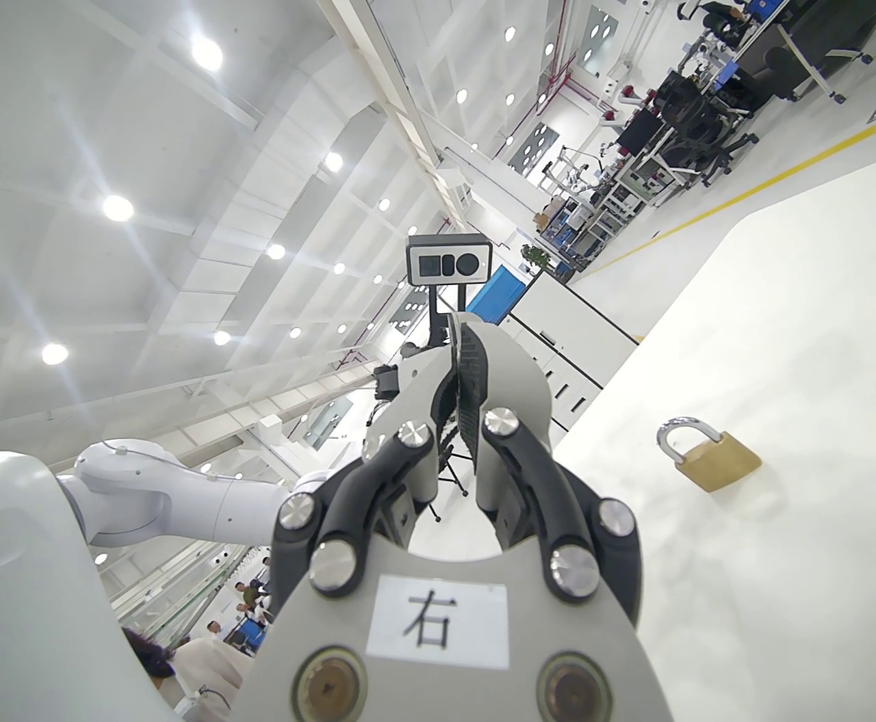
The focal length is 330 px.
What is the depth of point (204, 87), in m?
2.137
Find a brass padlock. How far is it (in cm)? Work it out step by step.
Pixel: (712, 452)
Opposite edges: (686, 476), (721, 432)
Apparent span = sqrt((721 - 686)^2 + (476 - 432)^2) = 56 px
Real span ≈ 4.1 cm
Distance from the camera = focal length * real span / apparent span = 330 * 4.1 / 56 = 24.2 cm
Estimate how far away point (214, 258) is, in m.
3.084
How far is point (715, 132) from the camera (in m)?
3.407
